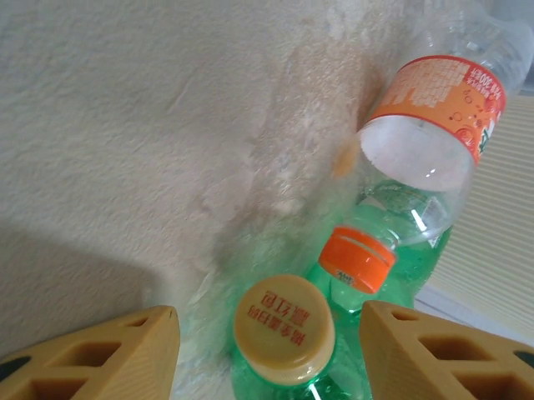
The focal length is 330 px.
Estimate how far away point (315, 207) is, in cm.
17.2
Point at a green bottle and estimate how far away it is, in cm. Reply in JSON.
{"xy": [292, 354], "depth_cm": 9.0}
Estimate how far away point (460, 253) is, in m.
0.279
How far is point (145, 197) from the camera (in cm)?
7.9
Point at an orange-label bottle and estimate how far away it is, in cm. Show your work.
Location: (449, 92)
Opposite edges: (394, 79), (496, 121)
Size in pixels = sqrt((496 - 394)^2 + (121 - 79)^2) = 110 px
True size ≈ 5.1 cm
Distance from the camera = focal length * true size / size in pixels = 330 * 5.1 / 110 = 15.3 cm
